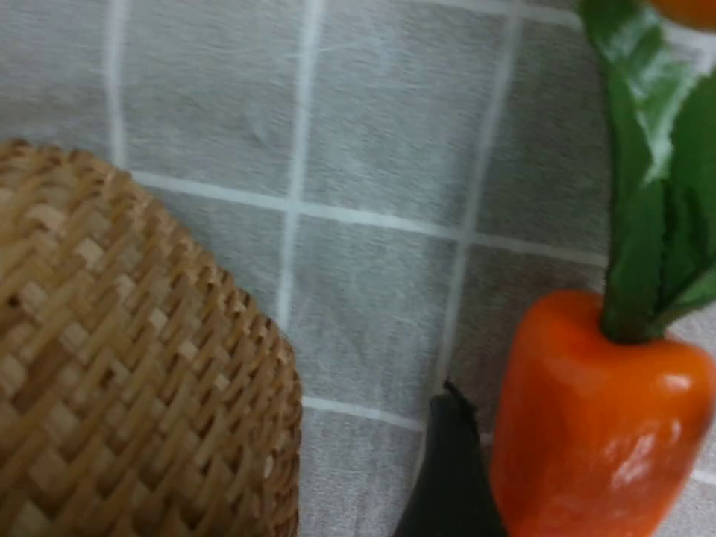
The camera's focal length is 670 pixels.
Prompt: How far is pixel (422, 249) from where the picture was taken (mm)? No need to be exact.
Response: I'd estimate 146 mm.

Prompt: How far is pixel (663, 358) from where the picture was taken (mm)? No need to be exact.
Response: I'd estimate 118 mm.

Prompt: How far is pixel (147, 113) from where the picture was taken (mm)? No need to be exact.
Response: I'd estimate 141 mm.

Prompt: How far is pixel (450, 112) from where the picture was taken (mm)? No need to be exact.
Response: I'd estimate 138 mm.

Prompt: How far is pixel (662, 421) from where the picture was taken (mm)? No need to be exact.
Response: I'd estimate 114 mm.

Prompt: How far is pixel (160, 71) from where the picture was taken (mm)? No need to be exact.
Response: I'd estimate 139 mm.

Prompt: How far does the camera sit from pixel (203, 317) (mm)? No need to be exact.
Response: Roughly 123 mm from the viewpoint.

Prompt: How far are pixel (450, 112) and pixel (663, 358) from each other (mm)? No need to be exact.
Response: It comes to 62 mm.

